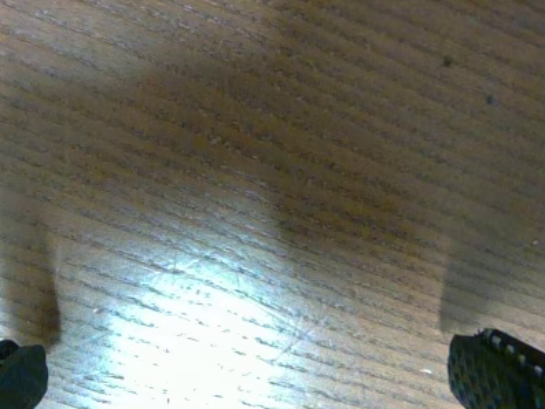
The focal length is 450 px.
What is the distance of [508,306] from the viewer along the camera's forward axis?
108mm

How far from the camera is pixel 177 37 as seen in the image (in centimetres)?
8.3

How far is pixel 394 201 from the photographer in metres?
0.097

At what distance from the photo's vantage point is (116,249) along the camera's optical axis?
9.4 cm

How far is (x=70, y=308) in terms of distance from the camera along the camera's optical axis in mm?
97

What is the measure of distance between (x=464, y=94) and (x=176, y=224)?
65mm

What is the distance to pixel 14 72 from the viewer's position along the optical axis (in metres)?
0.081

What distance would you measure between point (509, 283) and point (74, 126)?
0.335ft

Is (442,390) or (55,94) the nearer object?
(55,94)

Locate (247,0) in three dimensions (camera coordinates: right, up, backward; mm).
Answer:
(-5, 38, -82)

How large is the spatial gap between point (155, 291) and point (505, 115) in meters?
0.083

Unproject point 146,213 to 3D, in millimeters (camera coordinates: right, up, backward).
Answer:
(-27, -2, -92)

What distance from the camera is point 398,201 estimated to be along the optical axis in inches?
3.83

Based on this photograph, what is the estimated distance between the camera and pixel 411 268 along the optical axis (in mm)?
103

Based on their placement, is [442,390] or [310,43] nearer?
[310,43]

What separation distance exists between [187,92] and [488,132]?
0.205ft

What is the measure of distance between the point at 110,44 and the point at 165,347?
0.067 m

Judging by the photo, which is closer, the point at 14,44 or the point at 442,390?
the point at 14,44

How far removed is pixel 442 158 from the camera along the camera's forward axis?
0.096 meters

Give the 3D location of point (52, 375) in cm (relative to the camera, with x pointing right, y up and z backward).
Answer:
(-5.1, -4.0, -10.1)

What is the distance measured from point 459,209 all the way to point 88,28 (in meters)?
0.084
